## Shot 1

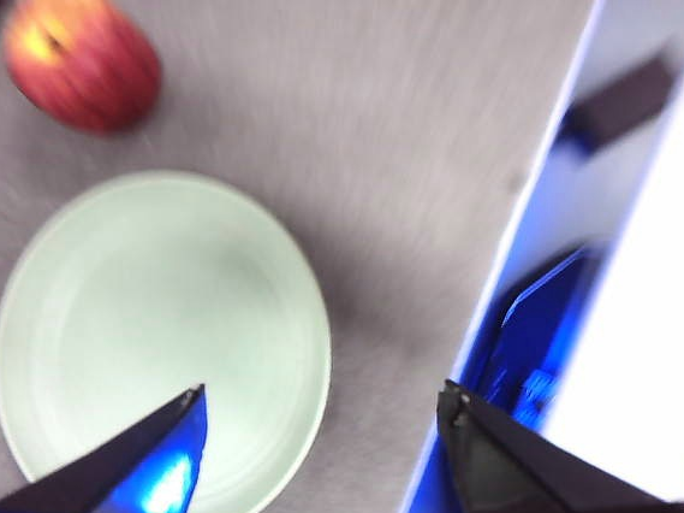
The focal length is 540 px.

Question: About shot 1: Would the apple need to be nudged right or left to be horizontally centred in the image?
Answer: Right

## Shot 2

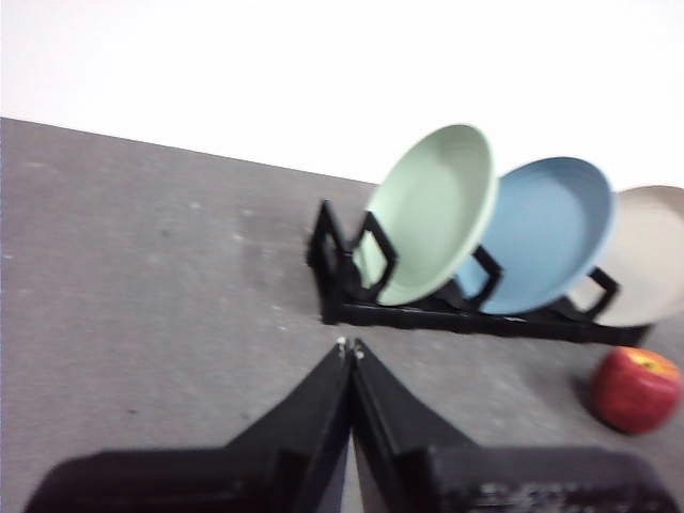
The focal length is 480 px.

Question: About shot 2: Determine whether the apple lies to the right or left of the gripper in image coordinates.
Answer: Right

